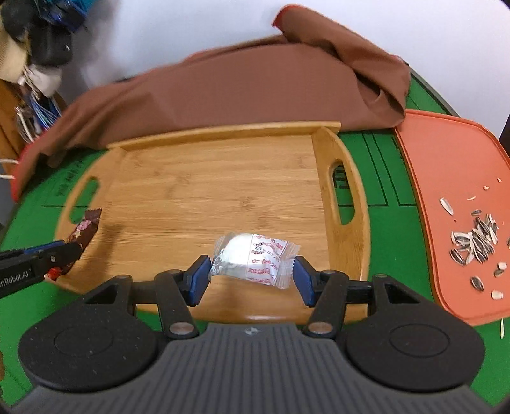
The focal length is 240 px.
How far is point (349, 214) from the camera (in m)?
0.24
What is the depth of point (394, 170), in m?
0.27
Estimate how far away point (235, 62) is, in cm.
36.7
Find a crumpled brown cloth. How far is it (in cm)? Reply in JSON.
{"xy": [238, 86], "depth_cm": 35.1}
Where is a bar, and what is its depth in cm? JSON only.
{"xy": [86, 227], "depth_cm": 20.1}
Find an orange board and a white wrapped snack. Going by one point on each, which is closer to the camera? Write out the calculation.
Orange board: pixel (452, 166), depth ≈ 25.5 cm
White wrapped snack: pixel (255, 259), depth ≈ 13.5 cm
Compare the depths: 13.5 < 25.5
Answer: white wrapped snack
